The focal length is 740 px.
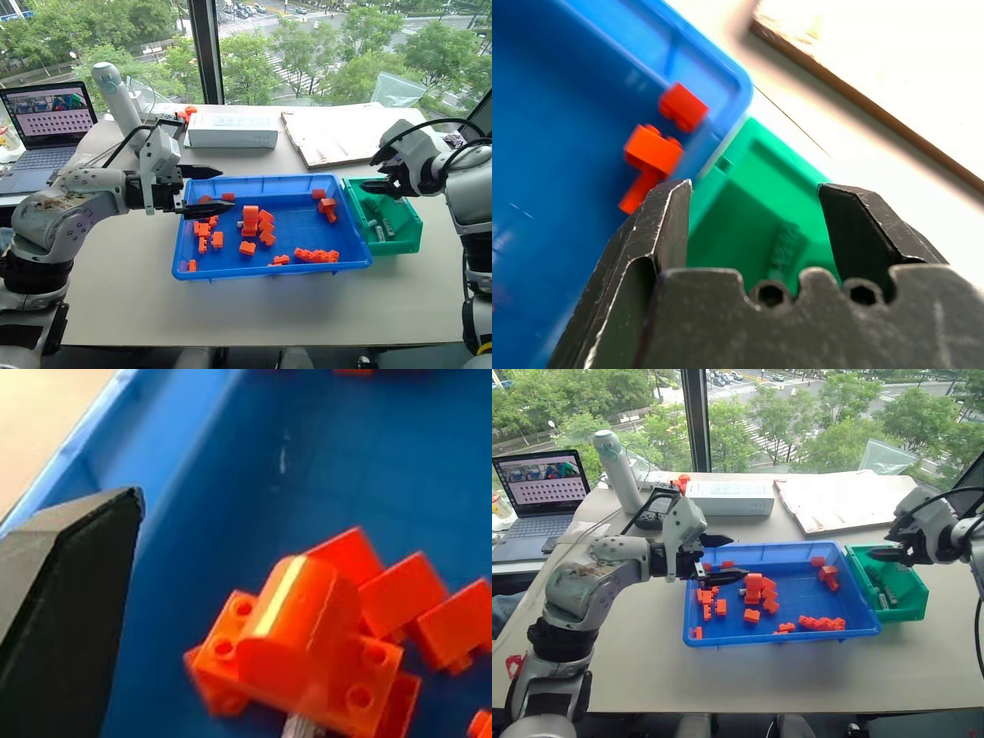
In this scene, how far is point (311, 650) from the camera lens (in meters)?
0.21

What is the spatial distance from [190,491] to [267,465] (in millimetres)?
35

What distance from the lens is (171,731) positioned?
0.25 meters

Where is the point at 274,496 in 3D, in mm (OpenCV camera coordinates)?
(12, -24, 308)

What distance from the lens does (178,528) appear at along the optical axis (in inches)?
11.85

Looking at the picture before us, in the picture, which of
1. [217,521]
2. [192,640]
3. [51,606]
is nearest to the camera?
[51,606]

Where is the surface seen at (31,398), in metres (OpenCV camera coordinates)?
(-0.104, -0.076, 0.365)

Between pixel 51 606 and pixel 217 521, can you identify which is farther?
pixel 217 521

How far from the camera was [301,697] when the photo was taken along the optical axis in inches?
8.78

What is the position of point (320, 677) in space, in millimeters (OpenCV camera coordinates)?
(21, 35, 213)

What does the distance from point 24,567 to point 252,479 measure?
0.797ft

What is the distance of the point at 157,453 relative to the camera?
0.984ft

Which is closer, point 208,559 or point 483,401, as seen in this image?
point 208,559

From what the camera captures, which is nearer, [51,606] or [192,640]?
[51,606]

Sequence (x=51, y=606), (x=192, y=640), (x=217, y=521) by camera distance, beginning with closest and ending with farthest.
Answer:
(x=51, y=606)
(x=192, y=640)
(x=217, y=521)

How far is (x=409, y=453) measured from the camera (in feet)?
1.03

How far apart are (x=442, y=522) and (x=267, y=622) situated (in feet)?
0.37

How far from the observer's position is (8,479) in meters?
0.33

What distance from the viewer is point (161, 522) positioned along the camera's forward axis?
0.30 m

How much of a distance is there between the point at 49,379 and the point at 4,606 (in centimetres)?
32.3

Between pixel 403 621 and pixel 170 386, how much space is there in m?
0.14

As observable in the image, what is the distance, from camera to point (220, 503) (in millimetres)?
307

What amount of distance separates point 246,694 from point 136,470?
0.10m
